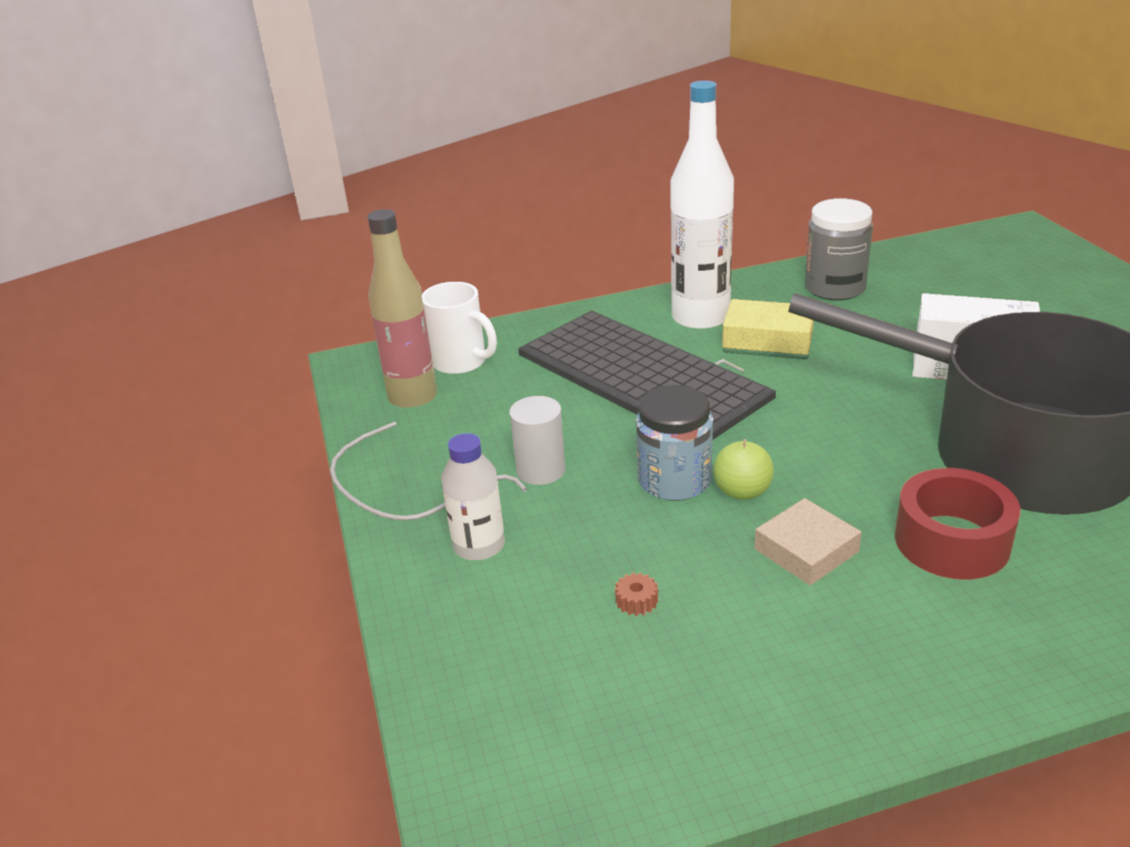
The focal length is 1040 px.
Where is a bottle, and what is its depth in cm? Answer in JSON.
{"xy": [398, 318], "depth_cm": 116.7}
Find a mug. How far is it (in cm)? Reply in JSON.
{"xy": [457, 327], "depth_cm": 125.8}
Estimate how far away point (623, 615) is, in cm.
92.8
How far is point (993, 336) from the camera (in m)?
1.107
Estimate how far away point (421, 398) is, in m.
1.232
